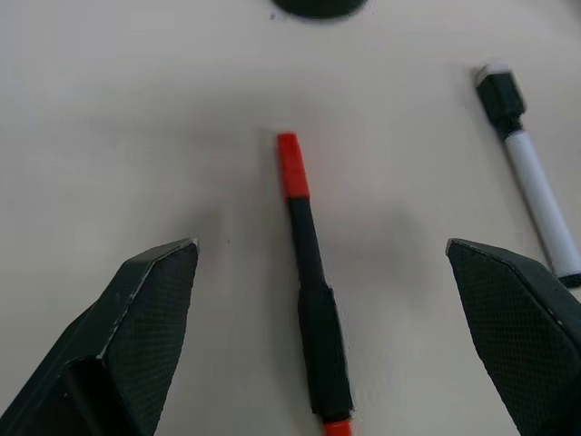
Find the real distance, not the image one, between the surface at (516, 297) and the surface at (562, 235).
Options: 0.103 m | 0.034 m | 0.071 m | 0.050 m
0.103 m
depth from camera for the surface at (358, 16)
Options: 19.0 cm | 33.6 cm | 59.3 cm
19.0 cm
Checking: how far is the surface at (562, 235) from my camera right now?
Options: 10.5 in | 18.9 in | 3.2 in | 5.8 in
5.8 in
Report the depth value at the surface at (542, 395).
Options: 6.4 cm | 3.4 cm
6.4 cm
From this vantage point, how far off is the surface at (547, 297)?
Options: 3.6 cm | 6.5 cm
6.5 cm
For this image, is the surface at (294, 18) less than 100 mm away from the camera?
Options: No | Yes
No
